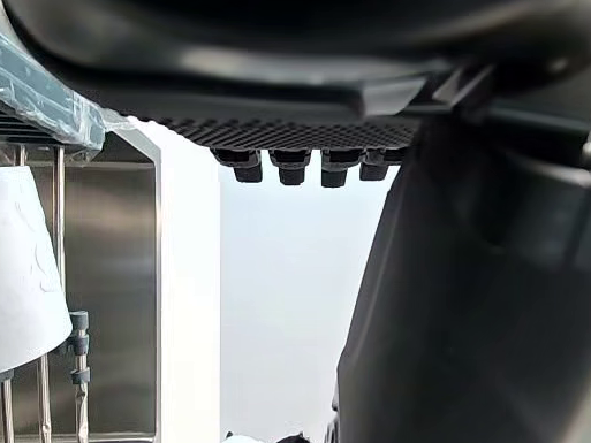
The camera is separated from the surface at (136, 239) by 46.2cm.
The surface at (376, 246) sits 6.3cm from the camera.
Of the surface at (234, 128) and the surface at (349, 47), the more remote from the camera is the surface at (234, 128).
